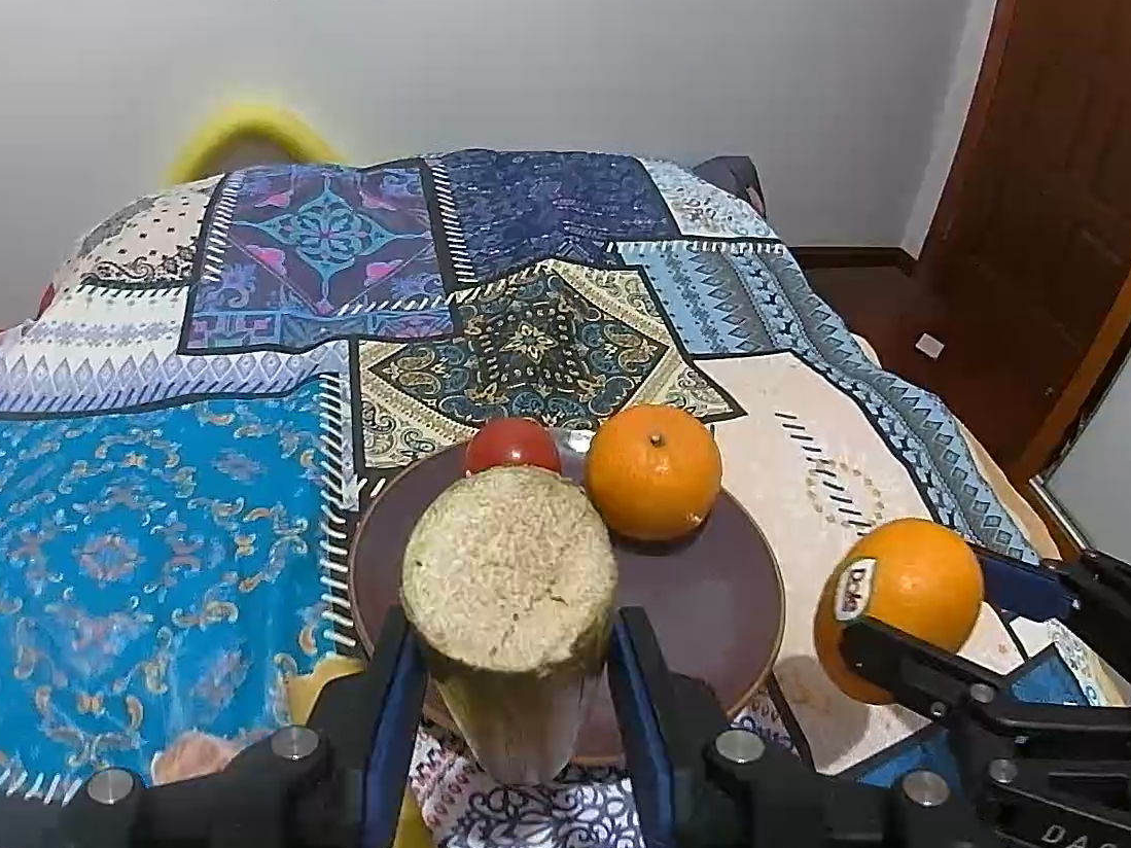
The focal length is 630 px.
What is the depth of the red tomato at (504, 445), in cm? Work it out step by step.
Real size ≈ 4.1 cm
Edges: (468, 446), (555, 444)
Size in pixels = √((555 − 468)² + (446 − 444)²) = 87 px
Distance = focal length × real size / size in pixels = 630 × 4.1 / 87 = 29.7 cm
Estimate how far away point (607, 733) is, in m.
0.224
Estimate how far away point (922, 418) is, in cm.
39.0
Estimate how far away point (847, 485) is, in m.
0.343
